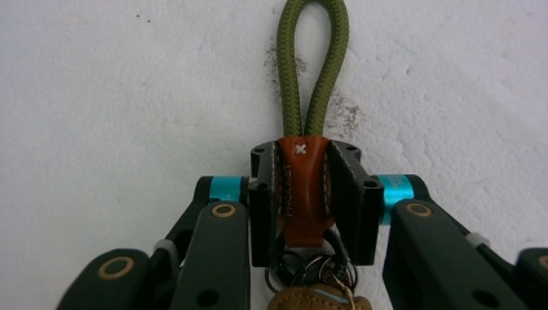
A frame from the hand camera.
Q: Work out how far the white desk @ 115,97 is from the camera's viewpoint.
A: 12 cm.
Q: Find the depth of the spot at pixel 306,194.
A: 9 cm.
Q: Please tell me whether the spot at pixel 478,18 or the spot at pixel 212,187 is farther from the camera.
A: The spot at pixel 478,18.
Q: In three-dimensional space, how far apart are the spot at pixel 306,194 and the white desk @ 115,97?
A: 9 cm.
Q: depth of the spot at pixel 292,268
A: 9 cm.
Q: how far apart the spot at pixel 472,102 and the spot at pixel 260,215
A: 10 cm.
Q: how far away is the spot at pixel 146,156 from the camera in this shot
A: 11 cm.
Q: What's the depth of the spot at pixel 472,102 in this frame?
A: 11 cm.
